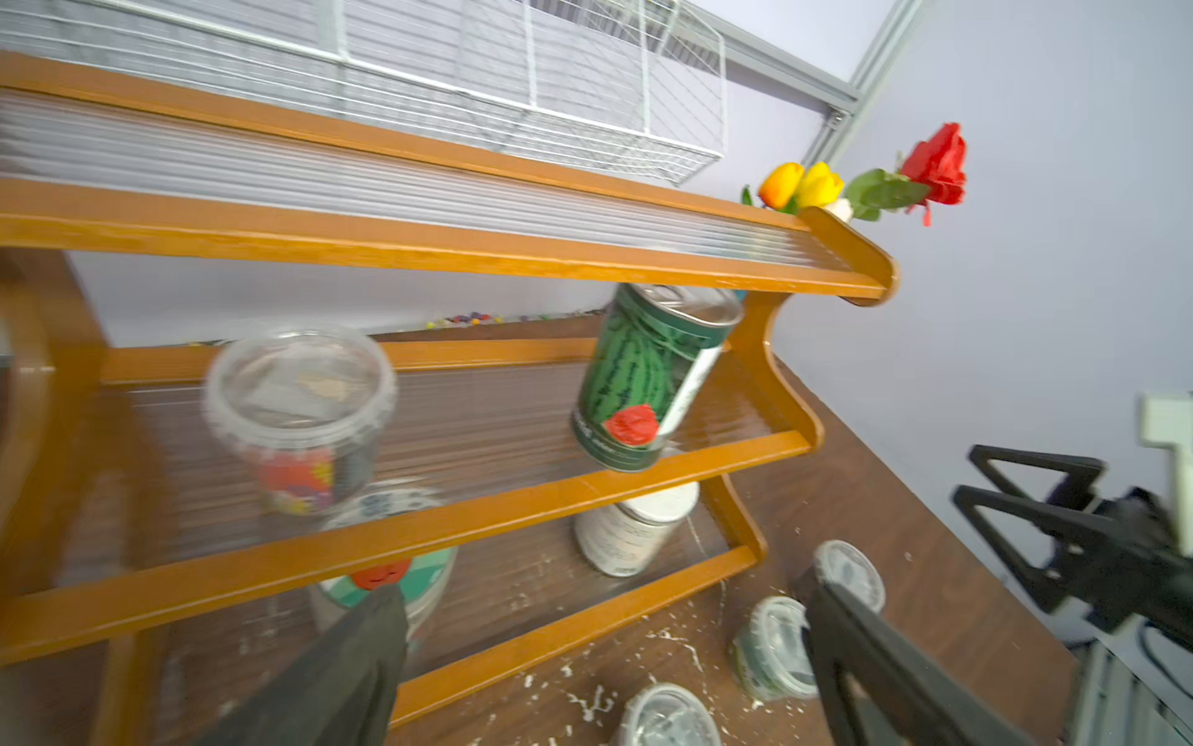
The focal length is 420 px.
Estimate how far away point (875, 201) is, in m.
0.448
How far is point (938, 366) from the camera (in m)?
0.656
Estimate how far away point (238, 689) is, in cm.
26.6
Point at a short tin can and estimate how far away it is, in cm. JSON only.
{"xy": [668, 324], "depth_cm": 22.1}
